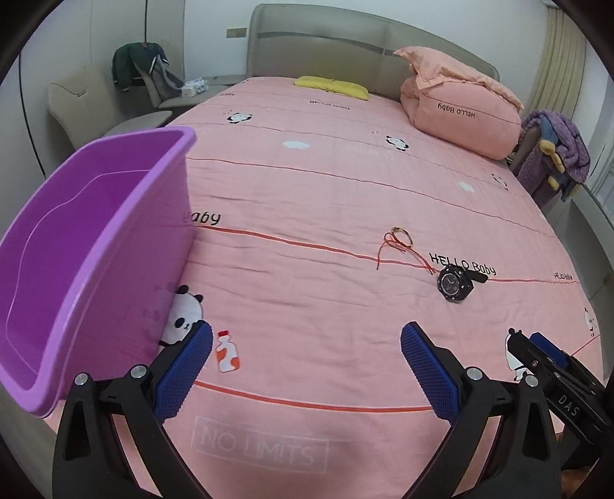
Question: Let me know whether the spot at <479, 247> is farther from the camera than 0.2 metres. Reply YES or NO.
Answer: YES

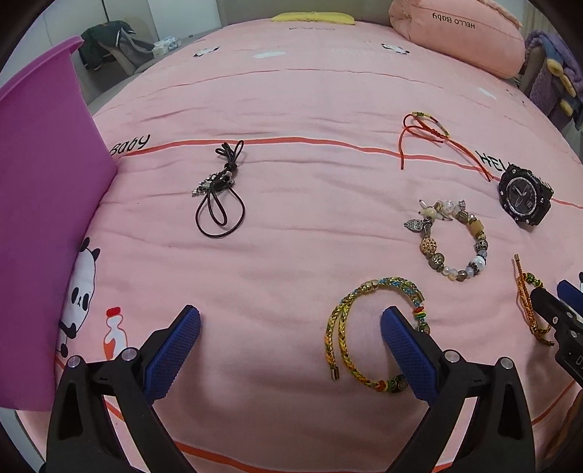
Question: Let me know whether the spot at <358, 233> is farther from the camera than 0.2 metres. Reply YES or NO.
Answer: NO

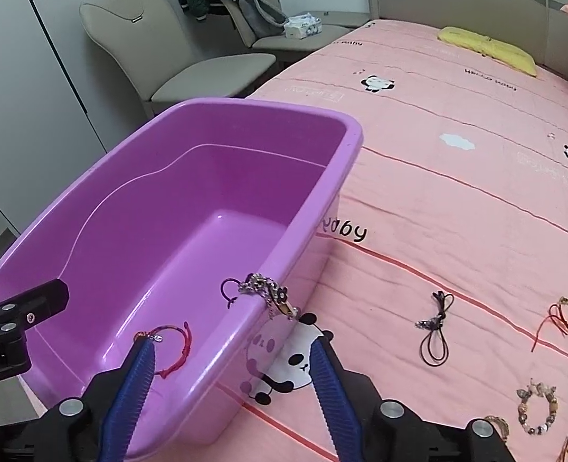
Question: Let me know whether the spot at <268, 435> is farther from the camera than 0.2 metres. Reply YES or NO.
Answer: YES

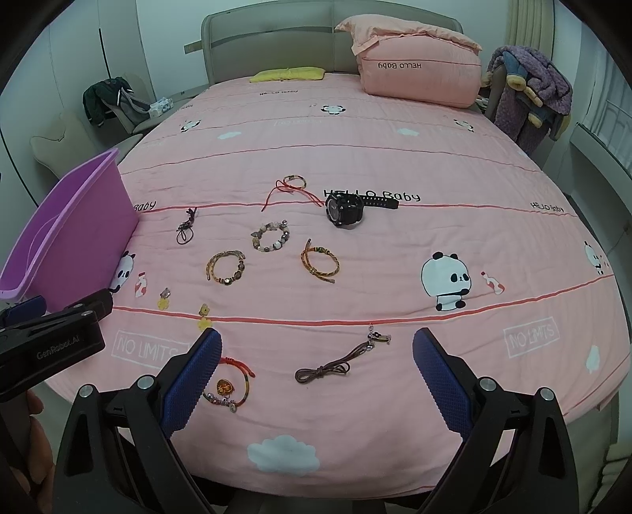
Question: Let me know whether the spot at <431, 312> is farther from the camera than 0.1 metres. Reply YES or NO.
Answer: YES

